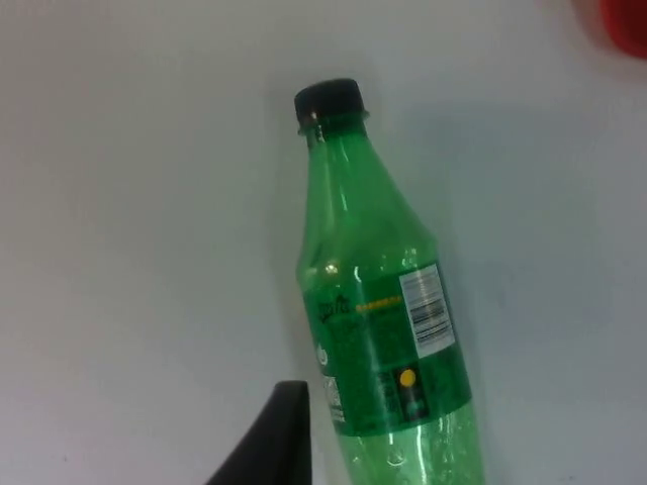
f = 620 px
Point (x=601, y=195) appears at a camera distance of 325 mm.
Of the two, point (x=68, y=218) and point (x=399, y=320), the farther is point (x=68, y=218).
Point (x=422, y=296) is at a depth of 247 mm.
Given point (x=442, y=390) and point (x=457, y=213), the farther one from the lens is point (x=457, y=213).
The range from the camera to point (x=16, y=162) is 277 mm.
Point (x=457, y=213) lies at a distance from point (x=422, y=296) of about 79 mm.
